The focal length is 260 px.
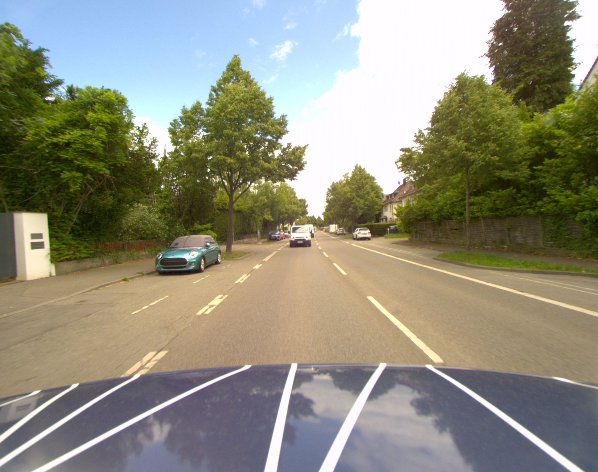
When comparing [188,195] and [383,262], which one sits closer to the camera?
[383,262]

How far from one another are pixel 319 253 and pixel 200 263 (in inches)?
361

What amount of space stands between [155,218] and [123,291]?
31.9ft

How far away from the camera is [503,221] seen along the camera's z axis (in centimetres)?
1372

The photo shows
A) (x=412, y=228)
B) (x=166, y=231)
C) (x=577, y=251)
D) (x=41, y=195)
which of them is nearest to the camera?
(x=41, y=195)

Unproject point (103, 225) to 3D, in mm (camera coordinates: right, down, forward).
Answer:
(-7928, -421, 10468)

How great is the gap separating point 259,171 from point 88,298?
979 centimetres

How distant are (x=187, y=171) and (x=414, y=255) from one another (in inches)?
648

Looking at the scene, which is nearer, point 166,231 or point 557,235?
point 557,235

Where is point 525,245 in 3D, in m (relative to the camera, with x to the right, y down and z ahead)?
(10.66, 0.46, 12.55)

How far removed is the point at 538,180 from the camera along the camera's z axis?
13595 mm

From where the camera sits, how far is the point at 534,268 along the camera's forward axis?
8.94 metres

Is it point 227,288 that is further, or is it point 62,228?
point 62,228

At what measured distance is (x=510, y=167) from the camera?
11.3 meters

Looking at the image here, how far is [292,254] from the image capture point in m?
17.4

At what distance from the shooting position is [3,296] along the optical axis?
6.67 metres

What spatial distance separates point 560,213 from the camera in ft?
33.9

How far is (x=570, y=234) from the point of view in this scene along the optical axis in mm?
10345

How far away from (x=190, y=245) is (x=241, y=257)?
530 cm

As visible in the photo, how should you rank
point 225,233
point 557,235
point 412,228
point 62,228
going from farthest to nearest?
1. point 225,233
2. point 412,228
3. point 557,235
4. point 62,228

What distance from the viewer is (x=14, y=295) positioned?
680cm

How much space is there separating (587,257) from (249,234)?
33551 mm

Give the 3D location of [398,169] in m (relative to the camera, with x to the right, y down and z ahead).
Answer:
(8.50, -5.71, 22.57)
